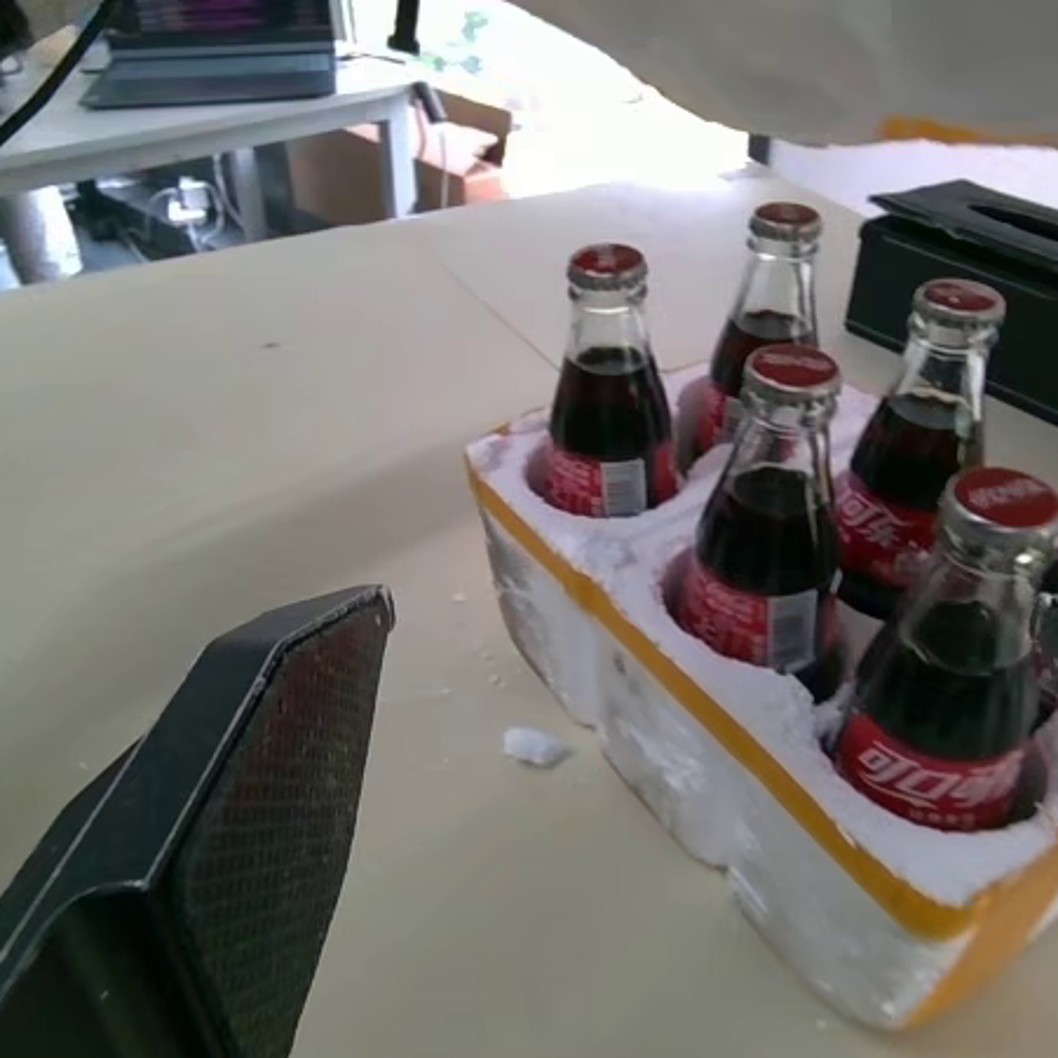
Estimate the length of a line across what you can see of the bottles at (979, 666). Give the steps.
True size ~ 9.5 cm
Edge pixels: (912, 820), (1056, 494)
Size in pixels = sqrt((1056 - 912)**2 + (820 - 494)**2) = 356 px
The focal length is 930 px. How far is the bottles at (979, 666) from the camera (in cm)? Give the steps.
Depth = focal length * true size / size in pixels = 930 * 9.5 / 356 = 24.8 cm
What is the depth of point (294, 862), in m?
0.07
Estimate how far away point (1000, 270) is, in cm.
58.5
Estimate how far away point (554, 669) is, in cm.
37.3
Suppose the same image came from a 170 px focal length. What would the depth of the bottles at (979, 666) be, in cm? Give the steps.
Depth = focal length * true size / size in pixels = 170 * 9.5 / 356 = 4.5 cm
